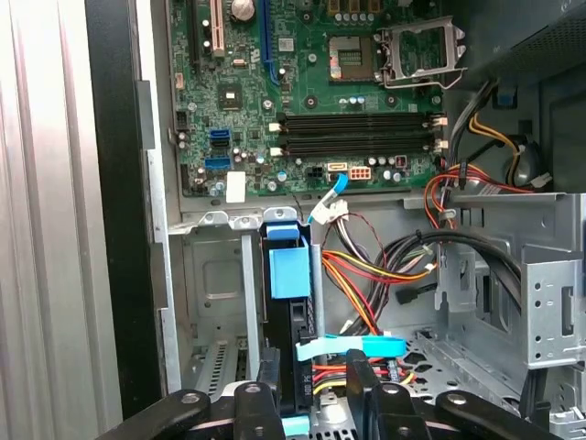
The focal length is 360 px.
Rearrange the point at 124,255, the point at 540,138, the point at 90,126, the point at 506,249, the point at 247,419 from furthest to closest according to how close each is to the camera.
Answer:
the point at 540,138
the point at 90,126
the point at 506,249
the point at 124,255
the point at 247,419

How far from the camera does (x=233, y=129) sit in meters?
0.320

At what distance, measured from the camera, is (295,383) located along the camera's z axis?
0.196m

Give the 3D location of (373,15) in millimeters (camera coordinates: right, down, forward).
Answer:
(73, -190, 325)

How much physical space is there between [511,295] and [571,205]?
0.228 ft

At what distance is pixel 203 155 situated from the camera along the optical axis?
1.044ft

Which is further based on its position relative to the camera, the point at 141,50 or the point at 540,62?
the point at 540,62

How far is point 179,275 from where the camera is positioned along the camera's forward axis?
12.42 inches

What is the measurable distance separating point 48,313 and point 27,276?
0.039 metres

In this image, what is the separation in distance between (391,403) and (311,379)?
98 millimetres

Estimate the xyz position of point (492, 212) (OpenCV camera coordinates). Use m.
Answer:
(0.155, -0.010, 0.280)

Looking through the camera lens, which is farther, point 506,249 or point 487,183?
point 487,183

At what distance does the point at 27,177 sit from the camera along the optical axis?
0.324m

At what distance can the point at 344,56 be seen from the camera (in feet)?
1.071

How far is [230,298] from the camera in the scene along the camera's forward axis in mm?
344

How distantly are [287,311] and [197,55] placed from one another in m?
0.239

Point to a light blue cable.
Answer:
(352, 346)

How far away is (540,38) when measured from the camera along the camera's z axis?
0.243 metres
